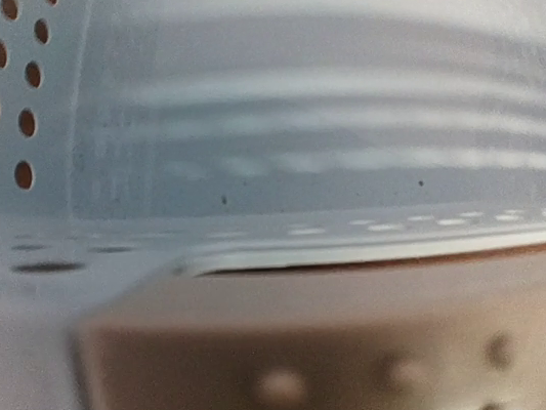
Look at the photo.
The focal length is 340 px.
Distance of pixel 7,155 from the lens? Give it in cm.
7 cm.

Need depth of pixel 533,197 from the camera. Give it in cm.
10 cm.

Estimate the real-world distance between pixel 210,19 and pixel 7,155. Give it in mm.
75 mm.

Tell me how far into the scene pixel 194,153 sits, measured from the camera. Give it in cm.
10 cm.

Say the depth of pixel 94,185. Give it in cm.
10 cm.

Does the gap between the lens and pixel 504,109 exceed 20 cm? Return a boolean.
False

